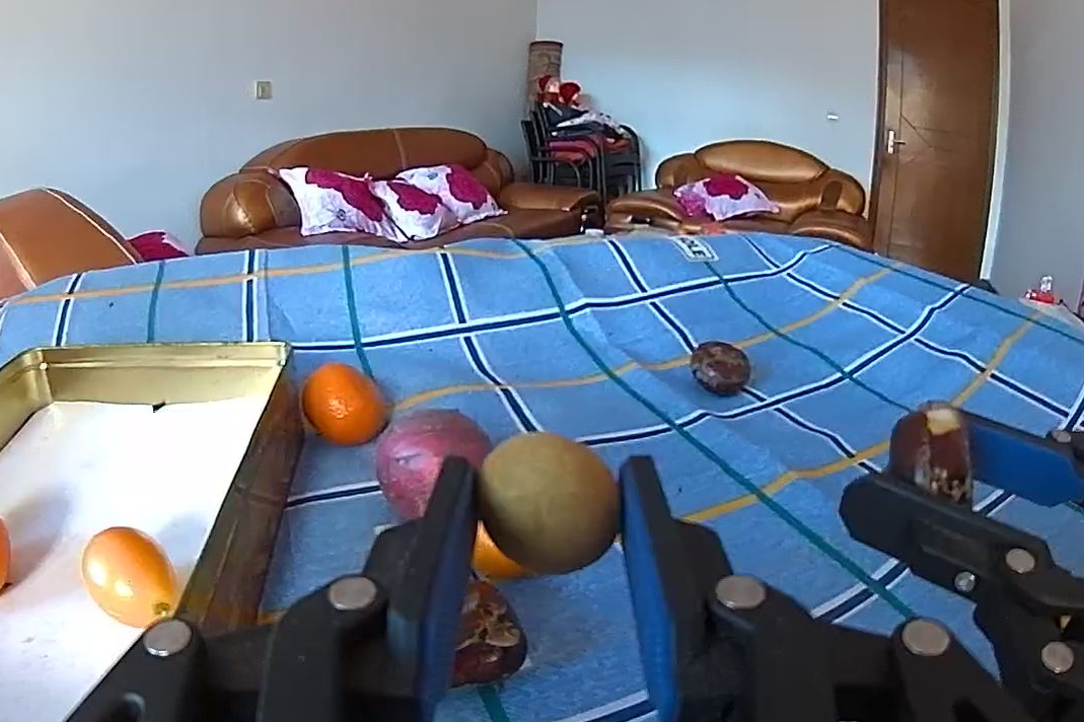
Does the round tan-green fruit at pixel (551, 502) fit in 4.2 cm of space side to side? yes
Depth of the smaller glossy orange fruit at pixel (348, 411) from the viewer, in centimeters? 31 cm
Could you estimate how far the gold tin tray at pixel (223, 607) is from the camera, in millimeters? 163 mm
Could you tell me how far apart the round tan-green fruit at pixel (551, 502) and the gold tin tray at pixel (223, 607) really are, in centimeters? 13 cm
